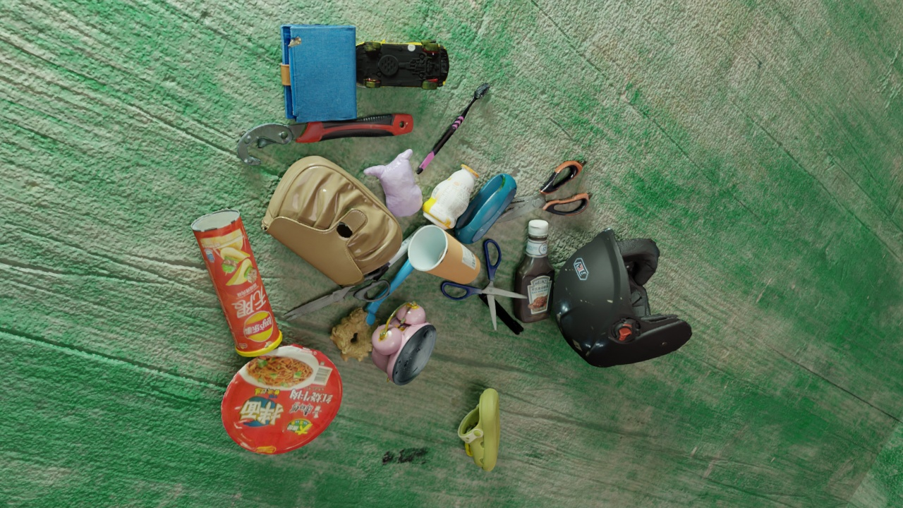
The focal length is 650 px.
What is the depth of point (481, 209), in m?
1.077
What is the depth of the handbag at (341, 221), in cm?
97.7
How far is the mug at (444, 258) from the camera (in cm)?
109.4
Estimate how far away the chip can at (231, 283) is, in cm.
95.4
